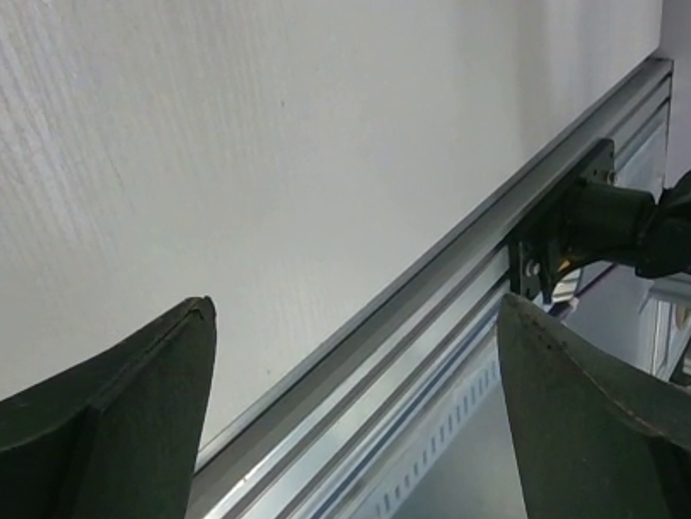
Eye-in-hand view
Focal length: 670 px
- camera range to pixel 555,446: 108 millimeters
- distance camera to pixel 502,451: 581 millimeters
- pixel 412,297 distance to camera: 406 millimeters
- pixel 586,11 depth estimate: 516 millimeters
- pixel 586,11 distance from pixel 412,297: 288 millimeters
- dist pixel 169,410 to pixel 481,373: 413 millimeters
